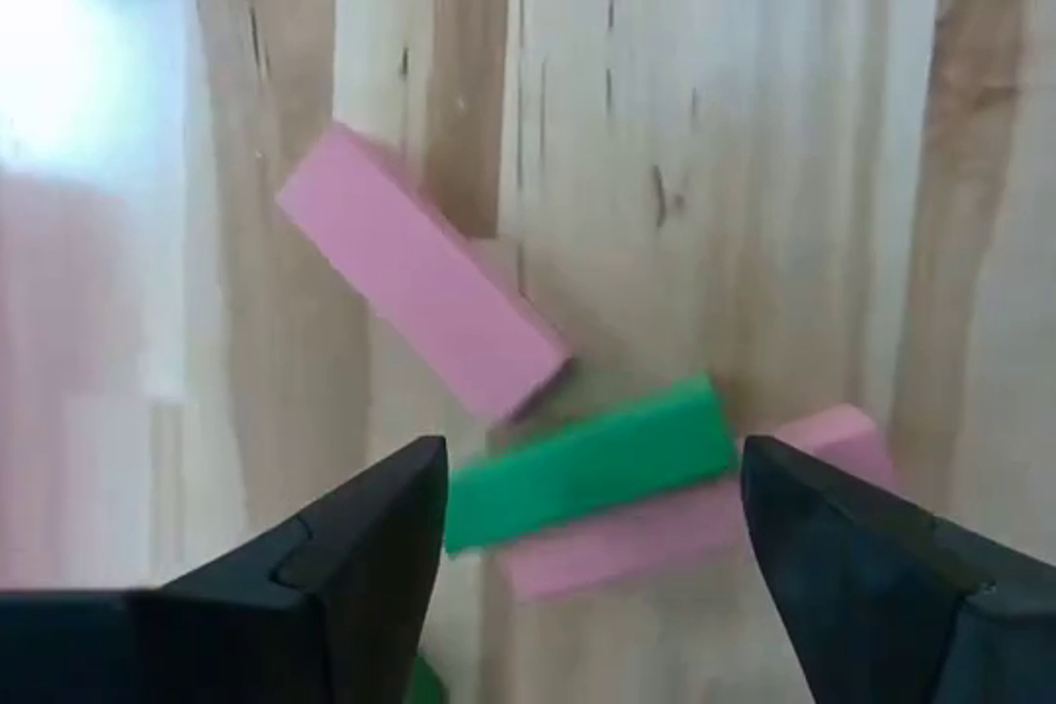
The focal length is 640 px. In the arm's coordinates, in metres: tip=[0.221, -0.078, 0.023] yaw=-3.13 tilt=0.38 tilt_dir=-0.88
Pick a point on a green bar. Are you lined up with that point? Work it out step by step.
Green bar: at (589, 462)
Spot straight below the gripper: (607, 460)
Error right in the picture ~ -0.003 m
Error up in the picture ~ -0.001 m
Picture right, in the arm's axes = (cos(yaw), sin(yaw)) = (cos(-3.13), sin(-3.13)) = (-1.000, -0.012)
Picture up, in the arm's axes = (-sin(yaw), cos(yaw)) = (0.012, -1.000)
Move = error right * picture right + error up * picture up = -0.003 * (-1.000, -0.012) + (-0.001) * (0.012, -1.000) = (0.003, 0.001) m
Goal = tip + move = (0.221, -0.078) + (0.003, 0.001) = (0.224, -0.077) m
Distance to move = sqrt(0.003**2 + 0.001**2) = 0.003 m
Lined up (within 0.02 m)? 0.003 < 0.02, so yes
